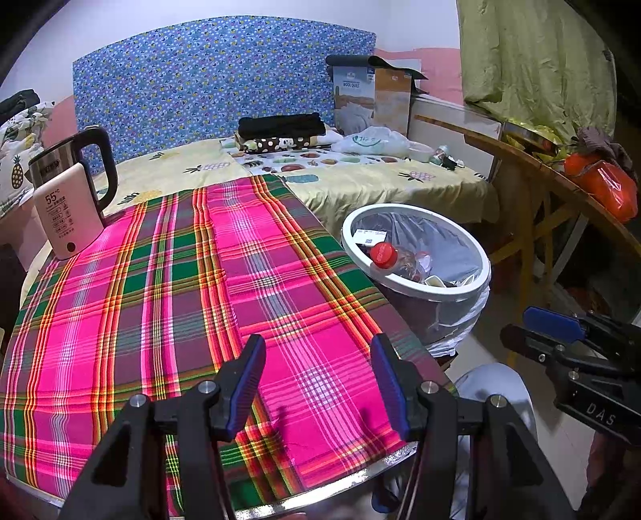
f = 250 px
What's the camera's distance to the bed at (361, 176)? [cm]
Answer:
80.7 centimetres
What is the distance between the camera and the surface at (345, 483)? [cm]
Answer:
12.7 centimetres
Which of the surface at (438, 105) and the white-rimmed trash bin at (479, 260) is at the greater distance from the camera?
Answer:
the surface at (438, 105)
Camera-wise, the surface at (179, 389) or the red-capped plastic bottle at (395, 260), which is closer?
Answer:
the surface at (179, 389)
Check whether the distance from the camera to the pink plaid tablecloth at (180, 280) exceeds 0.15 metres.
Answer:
yes
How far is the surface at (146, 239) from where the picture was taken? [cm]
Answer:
33.7 centimetres
